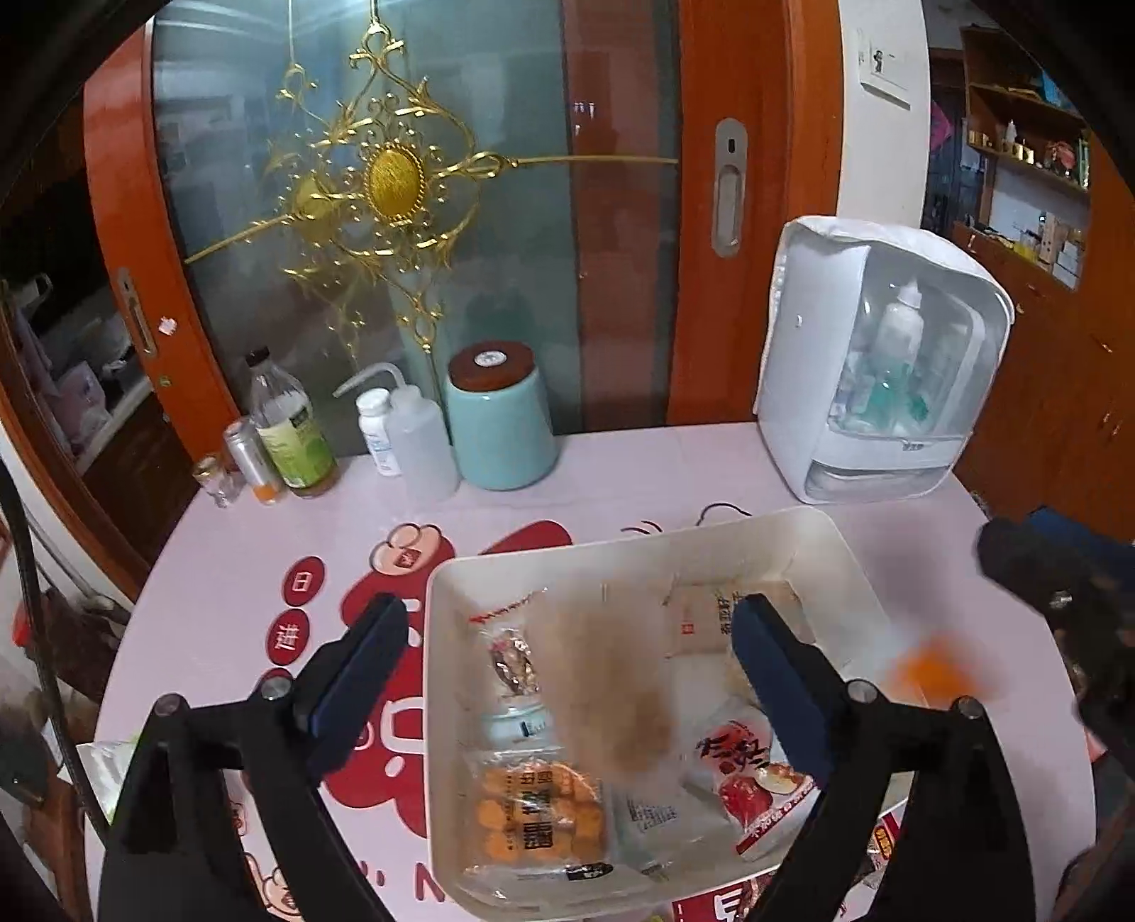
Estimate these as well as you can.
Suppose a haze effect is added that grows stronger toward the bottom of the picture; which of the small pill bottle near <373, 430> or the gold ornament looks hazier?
the small pill bottle
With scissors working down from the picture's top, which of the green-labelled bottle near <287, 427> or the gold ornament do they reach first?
the gold ornament
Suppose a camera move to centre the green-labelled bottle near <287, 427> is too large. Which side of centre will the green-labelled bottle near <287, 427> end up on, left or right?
right
